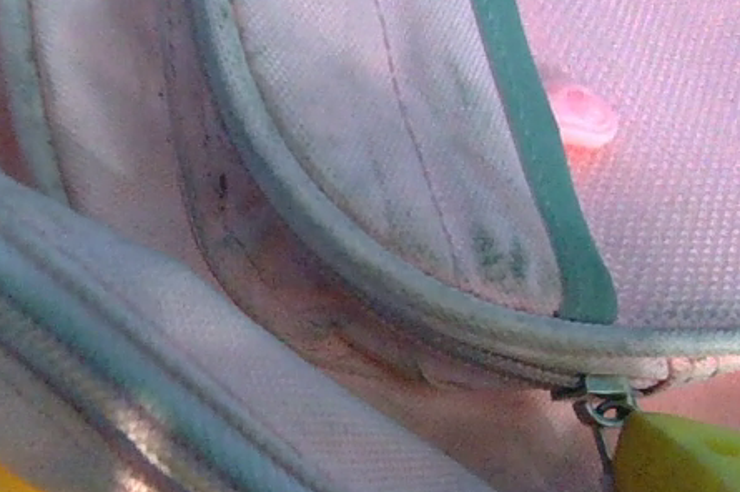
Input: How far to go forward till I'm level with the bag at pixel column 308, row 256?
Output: 17 millimetres
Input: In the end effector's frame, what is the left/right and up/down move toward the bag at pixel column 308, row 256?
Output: Left: 4 millimetres, up: 22 millimetres
